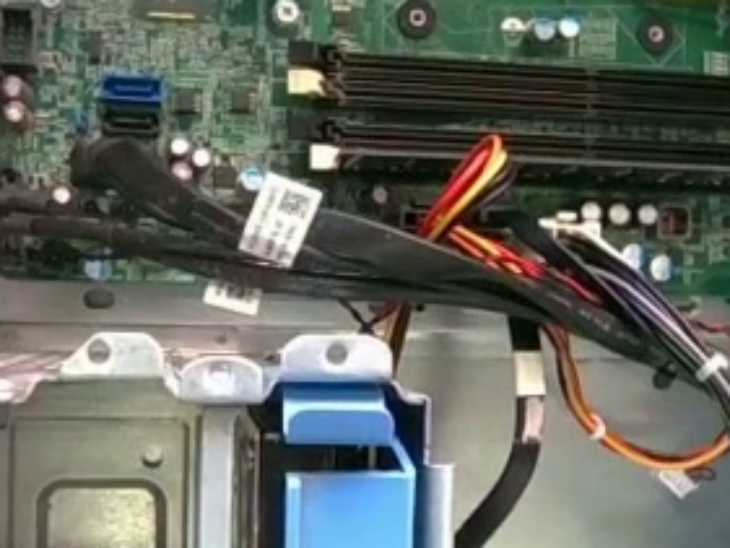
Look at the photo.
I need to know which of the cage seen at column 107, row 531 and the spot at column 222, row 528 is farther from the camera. cage seen at column 107, row 531
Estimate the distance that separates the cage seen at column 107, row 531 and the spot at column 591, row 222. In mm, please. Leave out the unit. 167
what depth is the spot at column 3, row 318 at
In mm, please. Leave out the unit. 292
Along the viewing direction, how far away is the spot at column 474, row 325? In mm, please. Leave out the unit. 322
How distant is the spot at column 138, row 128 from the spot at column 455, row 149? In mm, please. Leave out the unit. 89
